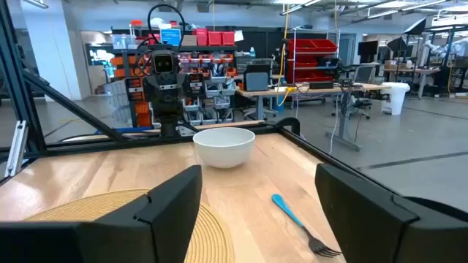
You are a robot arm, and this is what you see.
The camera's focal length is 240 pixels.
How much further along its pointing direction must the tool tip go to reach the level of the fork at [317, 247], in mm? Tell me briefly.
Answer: Still 148 mm.
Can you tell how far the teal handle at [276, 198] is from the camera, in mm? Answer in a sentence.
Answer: That's 432 mm.
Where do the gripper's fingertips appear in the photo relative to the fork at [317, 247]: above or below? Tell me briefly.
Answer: In the photo, the gripper's fingertips are above the fork at [317, 247].
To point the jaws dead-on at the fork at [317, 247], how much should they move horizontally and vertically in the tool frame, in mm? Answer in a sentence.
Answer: The gripper should go 101 mm right and 201 mm down.
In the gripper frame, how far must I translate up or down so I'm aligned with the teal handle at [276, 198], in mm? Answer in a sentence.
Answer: Shift 208 mm down to line up.
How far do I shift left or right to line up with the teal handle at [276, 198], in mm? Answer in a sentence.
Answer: I'd say 65 mm right.
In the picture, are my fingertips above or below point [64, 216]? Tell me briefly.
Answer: In the picture, the fingertips are above point [64, 216].
